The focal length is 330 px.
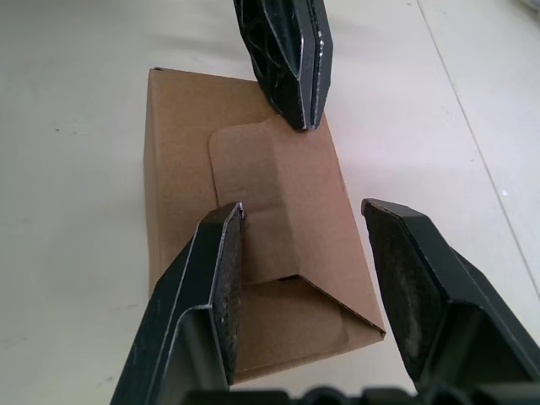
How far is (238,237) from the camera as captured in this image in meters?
0.09

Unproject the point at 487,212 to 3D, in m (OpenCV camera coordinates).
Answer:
(0.162, 0.007, 0.240)

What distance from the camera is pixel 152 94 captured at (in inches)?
4.45

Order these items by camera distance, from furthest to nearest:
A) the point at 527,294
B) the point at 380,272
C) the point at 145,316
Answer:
the point at 527,294 → the point at 380,272 → the point at 145,316

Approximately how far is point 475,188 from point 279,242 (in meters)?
0.21

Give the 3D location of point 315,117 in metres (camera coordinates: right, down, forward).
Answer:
(0.017, -0.029, 0.113)

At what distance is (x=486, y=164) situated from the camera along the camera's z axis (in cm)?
25.8

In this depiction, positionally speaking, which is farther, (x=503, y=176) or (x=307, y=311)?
(x=503, y=176)

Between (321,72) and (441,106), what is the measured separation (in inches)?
8.09

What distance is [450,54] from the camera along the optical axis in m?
0.30

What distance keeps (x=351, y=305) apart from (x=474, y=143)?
0.24 metres

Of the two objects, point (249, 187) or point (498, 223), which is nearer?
point (249, 187)

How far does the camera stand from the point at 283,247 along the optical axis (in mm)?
97

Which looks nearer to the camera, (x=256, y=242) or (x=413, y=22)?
(x=256, y=242)

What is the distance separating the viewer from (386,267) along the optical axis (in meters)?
0.09

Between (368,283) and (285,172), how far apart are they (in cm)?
4.3

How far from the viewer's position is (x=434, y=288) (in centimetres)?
6.1

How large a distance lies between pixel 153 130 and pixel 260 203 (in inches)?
1.70

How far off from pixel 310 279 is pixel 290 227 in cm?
1.6

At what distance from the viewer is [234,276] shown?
0.08 m

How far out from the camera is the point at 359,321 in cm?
9.8

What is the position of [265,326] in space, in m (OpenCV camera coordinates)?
(-0.001, 0.035, 0.092)

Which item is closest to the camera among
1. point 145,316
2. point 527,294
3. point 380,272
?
point 145,316
